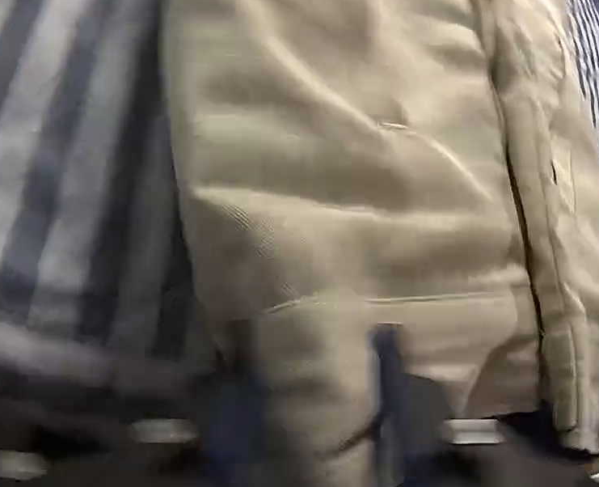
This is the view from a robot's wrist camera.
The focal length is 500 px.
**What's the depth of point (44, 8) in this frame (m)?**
Roughly 0.12m.

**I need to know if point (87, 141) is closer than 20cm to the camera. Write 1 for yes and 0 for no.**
1

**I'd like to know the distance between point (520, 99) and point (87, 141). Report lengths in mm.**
Roughly 185mm.

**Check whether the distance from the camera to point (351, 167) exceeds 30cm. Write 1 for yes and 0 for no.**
0

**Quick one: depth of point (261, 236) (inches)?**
Roughly 5in.

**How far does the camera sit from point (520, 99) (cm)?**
Roughly 21cm.

